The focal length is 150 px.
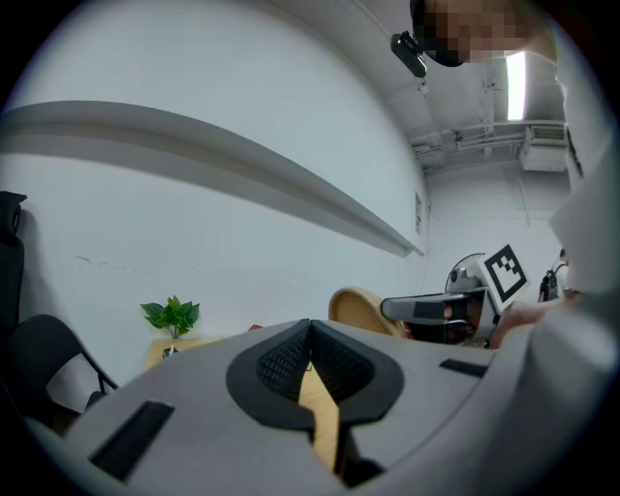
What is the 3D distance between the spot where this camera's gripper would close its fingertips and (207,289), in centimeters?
56.9

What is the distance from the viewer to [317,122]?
59.4cm

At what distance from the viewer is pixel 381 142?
3.494 ft

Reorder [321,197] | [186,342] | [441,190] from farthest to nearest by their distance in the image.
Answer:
[441,190] > [321,197] > [186,342]

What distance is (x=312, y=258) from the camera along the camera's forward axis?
2.657 ft

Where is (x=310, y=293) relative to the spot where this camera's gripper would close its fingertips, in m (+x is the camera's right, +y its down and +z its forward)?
(-0.005, 0.208, 0.703)

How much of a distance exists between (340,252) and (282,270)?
436mm

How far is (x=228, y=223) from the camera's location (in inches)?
20.99

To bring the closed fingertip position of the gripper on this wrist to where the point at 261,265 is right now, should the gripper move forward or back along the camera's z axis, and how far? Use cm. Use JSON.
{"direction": "forward", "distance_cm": 51.9}

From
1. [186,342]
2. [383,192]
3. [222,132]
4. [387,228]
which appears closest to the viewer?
[222,132]

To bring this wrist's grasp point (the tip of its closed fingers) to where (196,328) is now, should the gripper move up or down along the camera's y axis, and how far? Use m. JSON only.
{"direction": "down", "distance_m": 0.275}

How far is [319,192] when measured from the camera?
0.76m

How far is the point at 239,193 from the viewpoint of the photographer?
55.1cm

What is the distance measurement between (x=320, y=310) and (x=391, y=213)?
97.0 centimetres

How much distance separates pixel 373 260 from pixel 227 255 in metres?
1.17

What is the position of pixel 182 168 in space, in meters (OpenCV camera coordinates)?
(-0.476, -0.298, 0.402)

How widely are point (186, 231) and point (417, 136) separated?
2954mm

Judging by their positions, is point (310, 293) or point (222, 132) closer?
point (222, 132)

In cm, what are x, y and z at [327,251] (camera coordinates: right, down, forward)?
(10.9, 2.4, 88.4)

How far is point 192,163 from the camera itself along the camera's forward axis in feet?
1.38

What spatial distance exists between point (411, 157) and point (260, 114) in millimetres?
2346

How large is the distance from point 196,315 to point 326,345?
60.4 cm

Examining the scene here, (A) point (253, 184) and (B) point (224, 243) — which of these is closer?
(B) point (224, 243)

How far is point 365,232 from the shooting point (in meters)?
1.16

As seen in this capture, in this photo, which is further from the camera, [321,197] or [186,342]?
[321,197]

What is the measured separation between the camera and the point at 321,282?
862 mm

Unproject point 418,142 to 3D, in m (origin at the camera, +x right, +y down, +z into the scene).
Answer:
(1.771, -1.706, 1.740)
